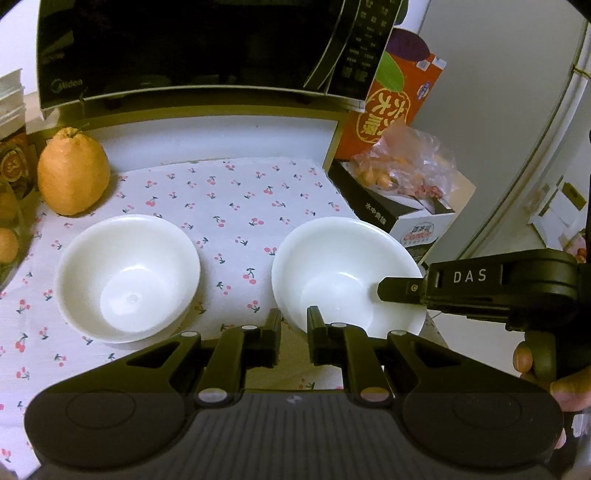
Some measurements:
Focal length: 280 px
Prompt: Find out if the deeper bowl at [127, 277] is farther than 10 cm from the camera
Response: yes

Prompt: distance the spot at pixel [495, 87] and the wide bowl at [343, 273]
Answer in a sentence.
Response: The distance from the spot at pixel [495, 87] to the wide bowl at [343, 273] is 62.6 cm.

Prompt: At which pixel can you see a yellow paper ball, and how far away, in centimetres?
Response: I can't find the yellow paper ball in this picture.

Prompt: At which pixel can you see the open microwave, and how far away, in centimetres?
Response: The camera can't see the open microwave from here.

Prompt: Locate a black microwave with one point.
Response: [192, 48]

